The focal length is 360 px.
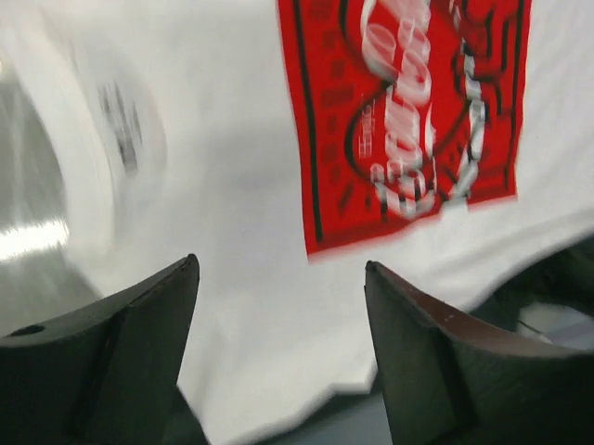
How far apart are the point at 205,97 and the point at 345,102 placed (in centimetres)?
10.9

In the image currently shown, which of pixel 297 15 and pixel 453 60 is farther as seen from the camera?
pixel 453 60

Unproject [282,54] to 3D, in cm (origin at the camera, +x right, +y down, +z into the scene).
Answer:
(-0.9, -12.1, 25.7)

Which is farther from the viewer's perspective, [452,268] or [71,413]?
[452,268]

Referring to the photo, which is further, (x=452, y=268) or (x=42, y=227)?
(x=452, y=268)

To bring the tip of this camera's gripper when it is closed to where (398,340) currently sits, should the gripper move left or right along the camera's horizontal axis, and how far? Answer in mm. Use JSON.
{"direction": "right", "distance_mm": 35}

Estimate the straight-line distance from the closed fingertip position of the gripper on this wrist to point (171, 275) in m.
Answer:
0.04

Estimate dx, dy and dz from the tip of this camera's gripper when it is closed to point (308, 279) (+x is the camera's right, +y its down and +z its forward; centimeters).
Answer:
(1.7, 3.1, 17.3)

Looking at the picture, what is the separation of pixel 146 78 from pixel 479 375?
0.24 metres

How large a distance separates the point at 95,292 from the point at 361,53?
0.874ft

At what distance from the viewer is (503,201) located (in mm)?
397

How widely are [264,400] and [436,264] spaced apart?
22.2cm

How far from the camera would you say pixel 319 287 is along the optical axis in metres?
0.33

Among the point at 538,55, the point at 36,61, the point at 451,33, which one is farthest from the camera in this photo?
the point at 538,55

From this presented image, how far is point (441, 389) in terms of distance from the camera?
2.83 inches

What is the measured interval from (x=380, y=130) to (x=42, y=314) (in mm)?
290

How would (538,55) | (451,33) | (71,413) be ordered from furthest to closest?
1. (538,55)
2. (451,33)
3. (71,413)

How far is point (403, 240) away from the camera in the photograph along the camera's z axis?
35.5cm

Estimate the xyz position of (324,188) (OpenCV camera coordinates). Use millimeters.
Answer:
(24, -30, 302)

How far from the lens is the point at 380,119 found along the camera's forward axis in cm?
30.4

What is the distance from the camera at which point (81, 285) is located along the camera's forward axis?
0.25 meters

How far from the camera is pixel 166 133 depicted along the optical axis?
0.797ft

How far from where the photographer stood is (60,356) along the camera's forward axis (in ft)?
0.21

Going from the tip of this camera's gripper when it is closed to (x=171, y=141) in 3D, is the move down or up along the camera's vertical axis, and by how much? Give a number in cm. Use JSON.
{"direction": "up", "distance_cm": 7.4}

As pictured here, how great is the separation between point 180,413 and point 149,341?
9.88 inches

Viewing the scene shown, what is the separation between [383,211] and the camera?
0.33m

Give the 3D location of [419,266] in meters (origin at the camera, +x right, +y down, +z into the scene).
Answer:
(0.128, 0.043, 0.376)
